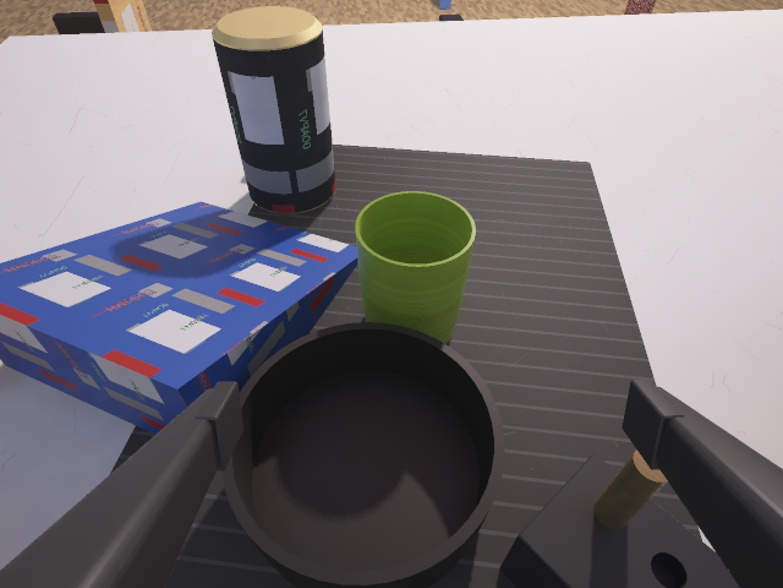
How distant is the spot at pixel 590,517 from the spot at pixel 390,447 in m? approx. 0.090 m
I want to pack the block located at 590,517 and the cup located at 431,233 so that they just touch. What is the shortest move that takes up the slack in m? approx. 0.094 m
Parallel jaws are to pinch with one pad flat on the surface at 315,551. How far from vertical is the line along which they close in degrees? approx. 0°
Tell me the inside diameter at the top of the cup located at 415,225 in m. approx. 0.056 m
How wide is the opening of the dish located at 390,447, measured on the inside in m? approx. 0.105 m
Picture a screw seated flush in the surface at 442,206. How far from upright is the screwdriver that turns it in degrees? approx. 88°
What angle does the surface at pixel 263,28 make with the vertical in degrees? approx. 90°
